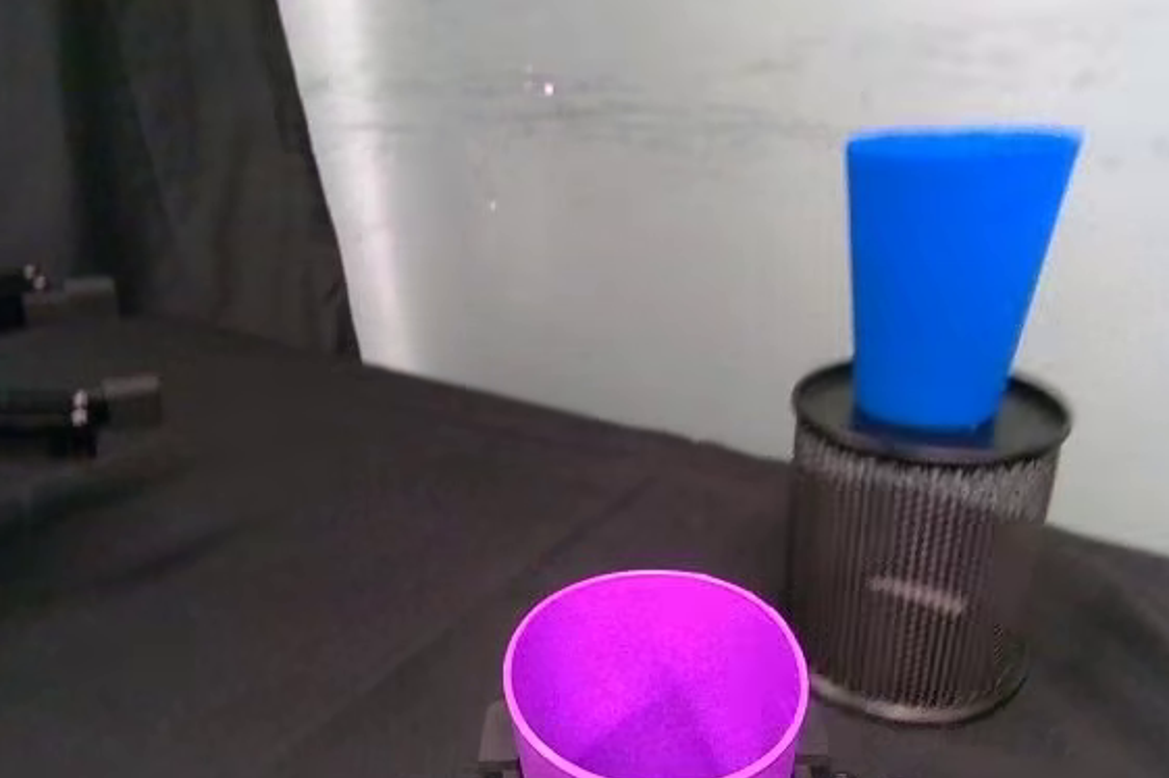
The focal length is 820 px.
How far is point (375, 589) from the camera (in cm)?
35.1
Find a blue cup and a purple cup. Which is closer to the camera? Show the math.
Blue cup: at (953, 209), depth ≈ 21.2 cm
Purple cup: at (652, 685), depth ≈ 16.0 cm
Depths: 16.0 < 21.2
Closer: purple cup
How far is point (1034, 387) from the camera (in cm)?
26.6
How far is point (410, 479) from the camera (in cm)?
44.2
